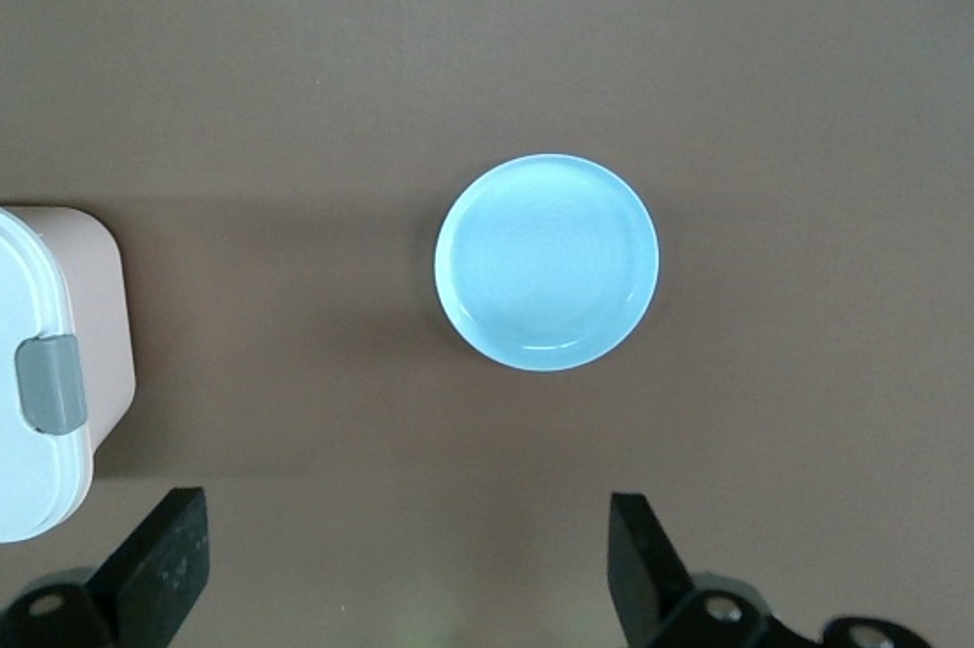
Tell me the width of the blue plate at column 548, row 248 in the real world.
The blue plate at column 548, row 248: about 18.2 cm.
